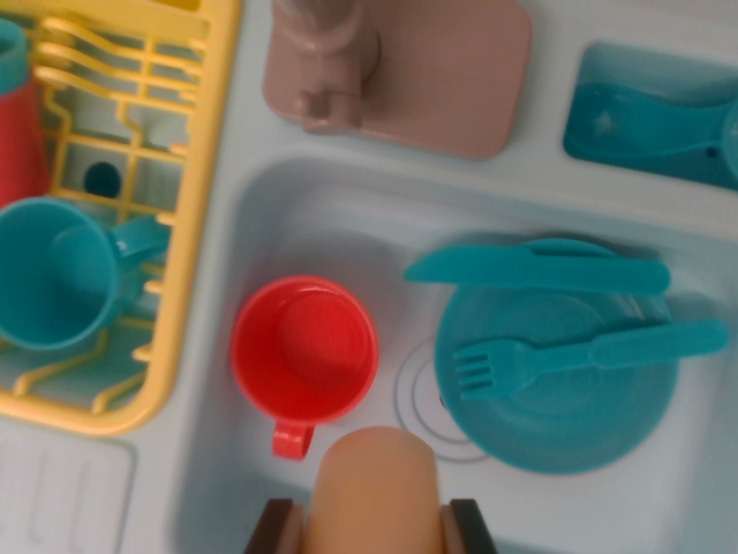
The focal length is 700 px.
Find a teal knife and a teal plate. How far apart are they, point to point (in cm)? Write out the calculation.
Teal knife: at (465, 264), depth ~ 29.3 cm
Teal plate: at (578, 420), depth ~ 29.7 cm
Difference in the image plane ~ 8.1 cm
Depth difference = 29.7 - 29.3 = 0.4 cm
Total distance = sqrt(difference in the image plane**2 + depth difference**2) = sqrt(8.1**2 + 0.4**2) = 8.1 cm
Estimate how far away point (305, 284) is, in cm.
28.1
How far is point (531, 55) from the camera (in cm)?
24.3
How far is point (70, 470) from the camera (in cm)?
26.5
